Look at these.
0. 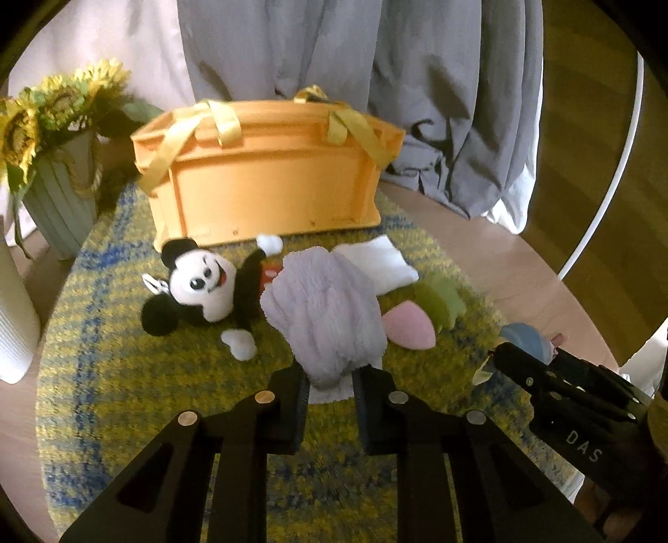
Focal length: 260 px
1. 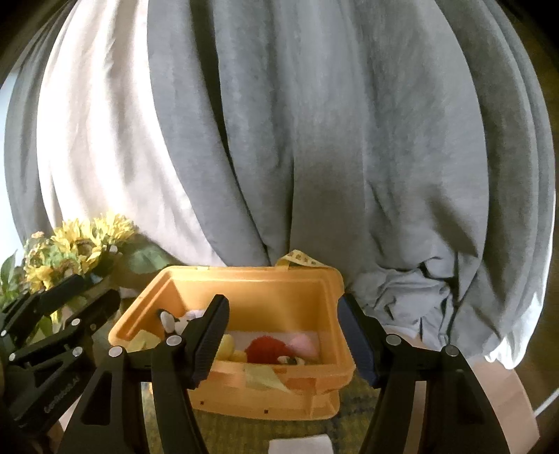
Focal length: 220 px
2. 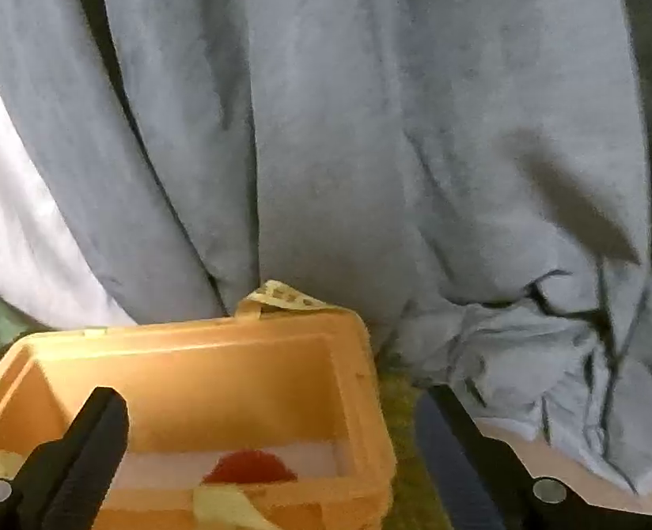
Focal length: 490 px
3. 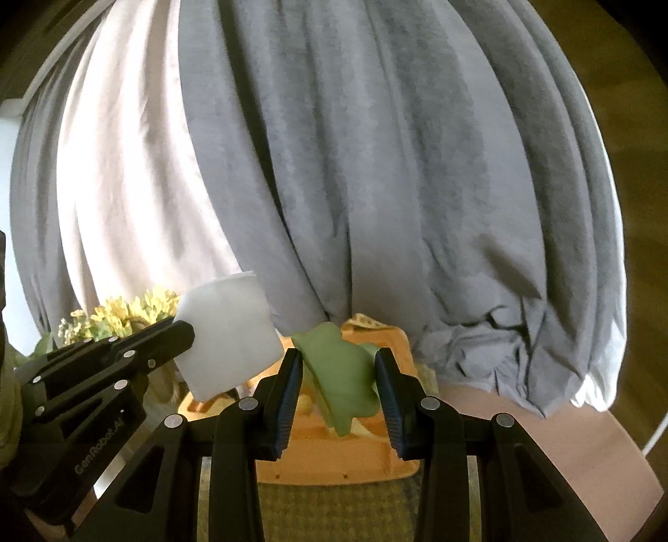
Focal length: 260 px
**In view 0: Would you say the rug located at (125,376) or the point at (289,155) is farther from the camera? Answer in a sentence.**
My answer is the point at (289,155).

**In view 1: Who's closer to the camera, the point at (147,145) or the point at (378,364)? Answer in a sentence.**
Pretty sure it's the point at (378,364).

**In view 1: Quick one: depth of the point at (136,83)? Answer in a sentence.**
Its depth is about 27.1 centimeters.

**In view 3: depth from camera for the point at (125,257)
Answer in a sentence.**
I'd estimate 38.5 centimeters.

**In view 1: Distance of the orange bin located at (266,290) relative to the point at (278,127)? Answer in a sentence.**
They're about 24.6 centimeters apart.

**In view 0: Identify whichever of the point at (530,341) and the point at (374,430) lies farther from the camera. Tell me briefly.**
Probably the point at (530,341).

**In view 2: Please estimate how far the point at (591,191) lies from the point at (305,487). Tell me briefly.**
Somewhere around 27.3 centimeters.

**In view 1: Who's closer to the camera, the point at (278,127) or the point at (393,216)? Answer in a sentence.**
The point at (278,127) is closest.

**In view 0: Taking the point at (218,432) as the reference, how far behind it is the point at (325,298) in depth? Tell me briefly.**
By about 4.0 centimeters.

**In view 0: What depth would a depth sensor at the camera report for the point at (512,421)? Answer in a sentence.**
Its depth is about 16.6 centimeters.

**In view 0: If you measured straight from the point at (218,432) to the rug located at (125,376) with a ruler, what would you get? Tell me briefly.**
Looks like 15.6 centimeters.

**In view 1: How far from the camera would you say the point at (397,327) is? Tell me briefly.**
Looks like 35.4 centimeters.

